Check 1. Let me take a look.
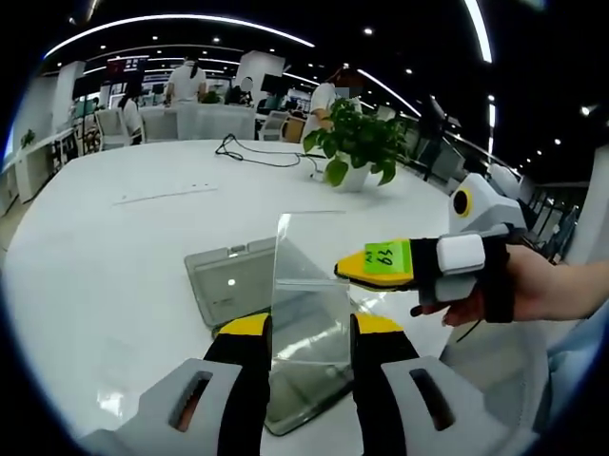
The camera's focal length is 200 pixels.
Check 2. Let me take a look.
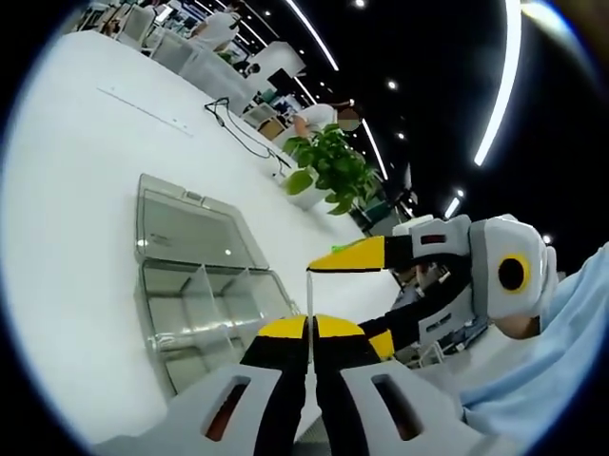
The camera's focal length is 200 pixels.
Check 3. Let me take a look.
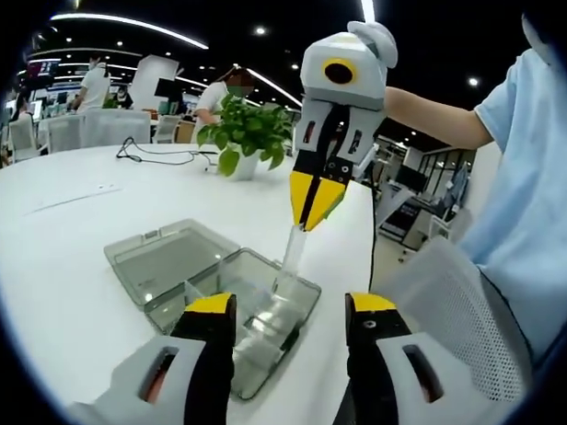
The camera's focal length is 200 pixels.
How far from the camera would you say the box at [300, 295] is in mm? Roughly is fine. around 224 millimeters
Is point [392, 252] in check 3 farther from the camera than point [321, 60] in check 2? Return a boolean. false
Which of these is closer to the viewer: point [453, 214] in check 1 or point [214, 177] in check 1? point [453, 214] in check 1
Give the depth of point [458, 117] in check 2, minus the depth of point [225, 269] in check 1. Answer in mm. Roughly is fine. 1958 millimeters
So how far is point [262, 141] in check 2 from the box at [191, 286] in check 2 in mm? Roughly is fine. around 980 millimeters
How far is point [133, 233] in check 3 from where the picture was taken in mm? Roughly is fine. around 253 millimeters
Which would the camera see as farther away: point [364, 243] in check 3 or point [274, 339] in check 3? point [364, 243] in check 3
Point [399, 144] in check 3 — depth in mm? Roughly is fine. around 4873 millimeters
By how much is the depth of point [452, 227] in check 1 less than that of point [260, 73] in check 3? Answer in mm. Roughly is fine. 4104 millimeters
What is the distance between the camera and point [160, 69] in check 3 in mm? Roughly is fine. around 3193 millimeters
